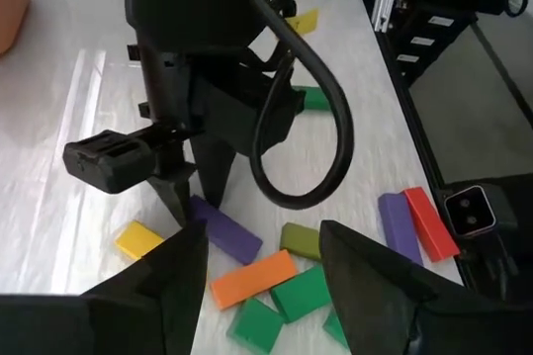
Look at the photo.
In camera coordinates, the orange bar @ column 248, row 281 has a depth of 26 centimetres.
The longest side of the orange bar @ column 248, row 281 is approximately 7 centimetres.
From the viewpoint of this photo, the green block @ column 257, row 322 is 24 centimetres away.
